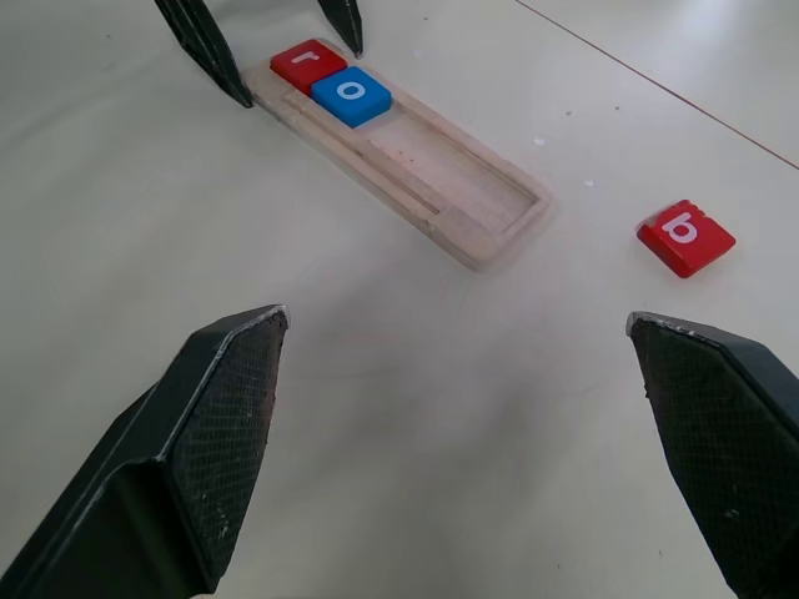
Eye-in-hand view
The real width of the blue block is roughly 3.2 cm.
The estimated distance from the wooden tray located at (465,196) to the blue block located at (347,94) is 8.0 cm.
The estimated depth of the blue block from the camera is 24.0 cm.
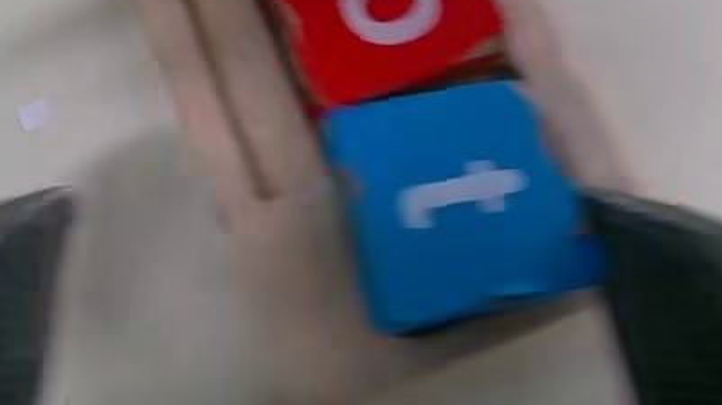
The estimated depth of the blue block located at (463,209) from the camera is 9.1 cm.
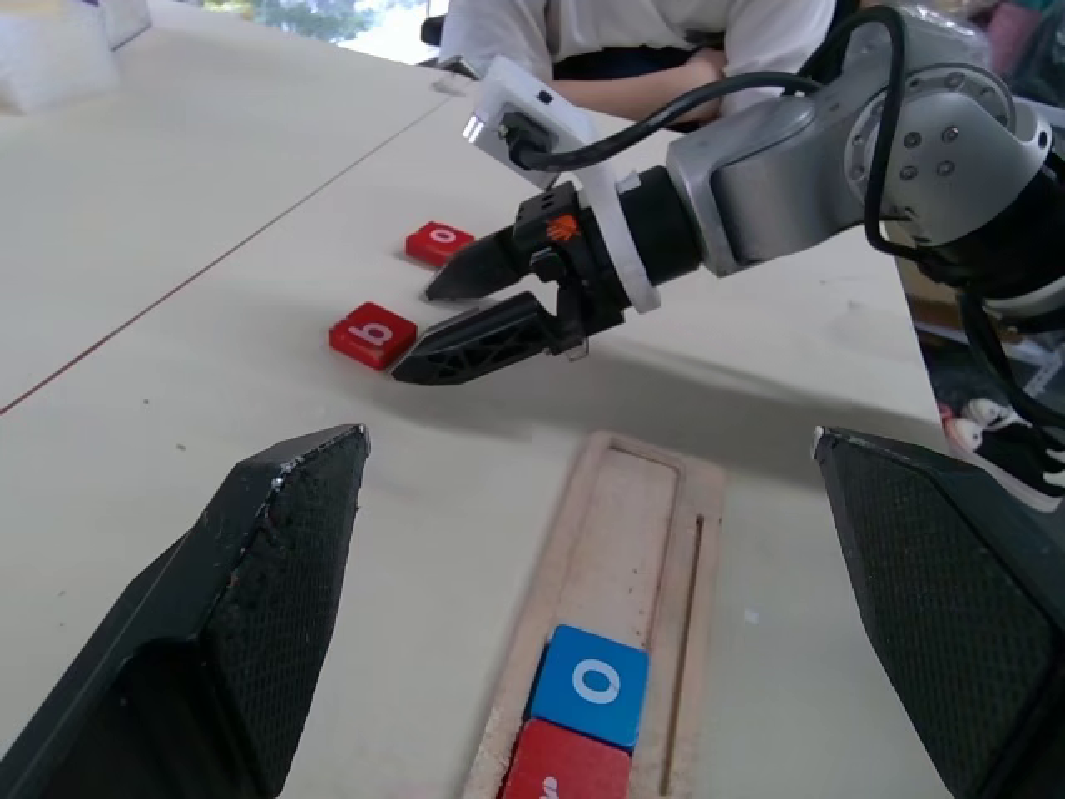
The estimated depth of the blue block from the camera is 18.2 cm.
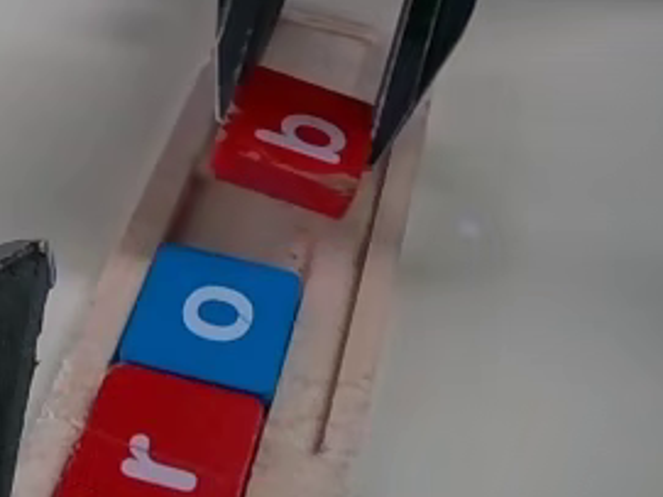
The estimated depth of the blue block located at (214,314) from the camera is 18.6 cm.
